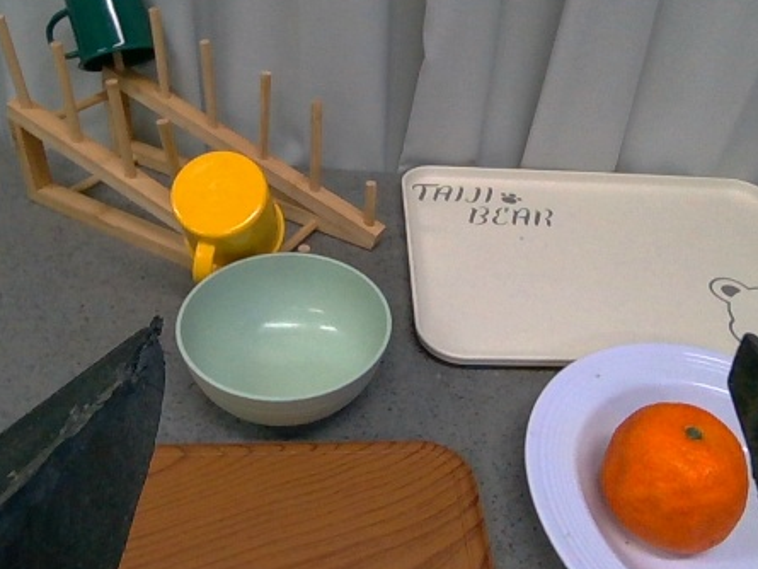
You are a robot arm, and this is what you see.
Hey, is the wooden cutting board seen at (363, 534) within 500 mm of your fingertips right now?
yep
How far forward until the jaws are level with the mint-green bowl seen at (283, 334), in millimetres?
approx. 308 mm
gripper has to go left to reach the mint-green bowl seen at (283, 334)?
yep
